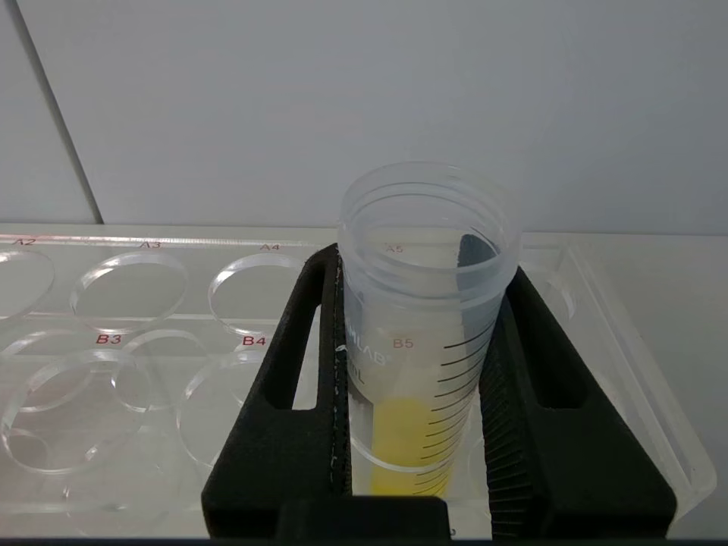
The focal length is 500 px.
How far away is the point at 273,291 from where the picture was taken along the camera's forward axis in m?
0.22

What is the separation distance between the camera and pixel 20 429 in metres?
0.17

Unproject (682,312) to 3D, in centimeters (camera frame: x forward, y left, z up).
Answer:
(23.8, -15.5, -1.9)

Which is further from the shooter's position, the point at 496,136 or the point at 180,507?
the point at 496,136

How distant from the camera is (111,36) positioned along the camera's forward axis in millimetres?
202

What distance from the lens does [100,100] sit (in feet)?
0.72

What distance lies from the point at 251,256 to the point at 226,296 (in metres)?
0.03

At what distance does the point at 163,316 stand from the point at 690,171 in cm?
27.2

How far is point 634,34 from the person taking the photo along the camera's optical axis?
211 millimetres

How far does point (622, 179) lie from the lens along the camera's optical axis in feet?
0.85

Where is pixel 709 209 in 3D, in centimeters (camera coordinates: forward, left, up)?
(27.5, -19.5, 3.6)

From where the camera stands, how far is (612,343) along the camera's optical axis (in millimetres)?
219

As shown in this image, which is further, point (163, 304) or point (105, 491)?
point (163, 304)

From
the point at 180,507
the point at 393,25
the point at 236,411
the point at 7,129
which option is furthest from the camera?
the point at 7,129

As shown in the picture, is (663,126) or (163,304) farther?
(663,126)

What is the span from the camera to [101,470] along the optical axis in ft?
0.53

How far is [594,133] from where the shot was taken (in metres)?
0.24

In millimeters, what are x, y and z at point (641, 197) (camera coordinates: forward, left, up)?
(269, -152, 41)

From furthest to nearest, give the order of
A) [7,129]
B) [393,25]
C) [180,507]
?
[7,129] → [393,25] → [180,507]

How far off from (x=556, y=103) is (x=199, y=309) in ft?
0.62

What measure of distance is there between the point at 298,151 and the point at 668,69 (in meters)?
0.17

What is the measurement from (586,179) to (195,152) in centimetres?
20.0
